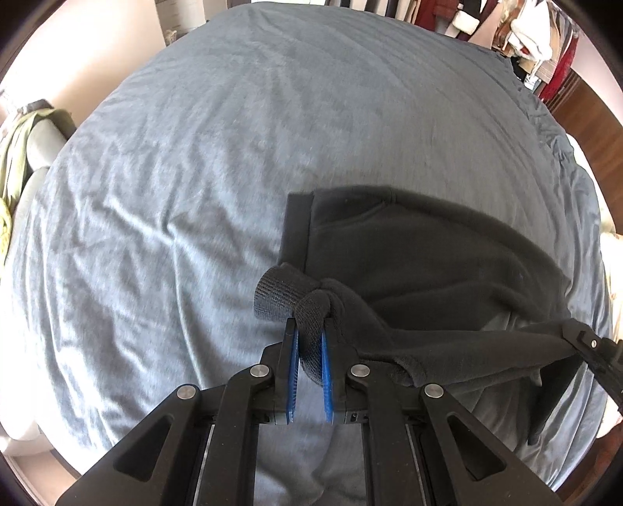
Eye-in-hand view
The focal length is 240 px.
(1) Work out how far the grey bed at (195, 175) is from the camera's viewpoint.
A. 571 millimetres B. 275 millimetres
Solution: B
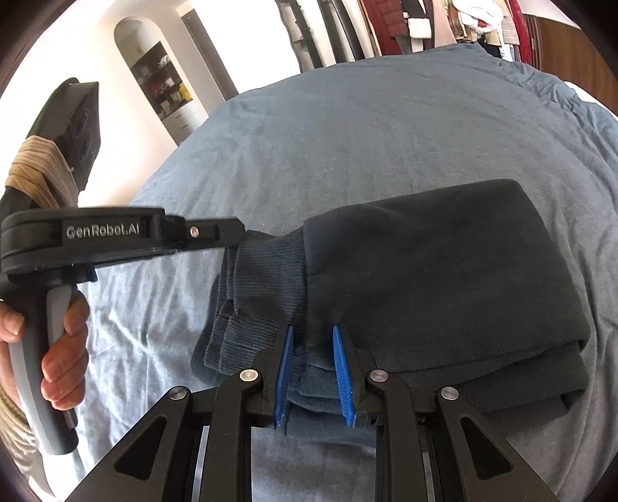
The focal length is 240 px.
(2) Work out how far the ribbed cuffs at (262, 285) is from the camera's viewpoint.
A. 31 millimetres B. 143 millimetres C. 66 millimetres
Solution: B
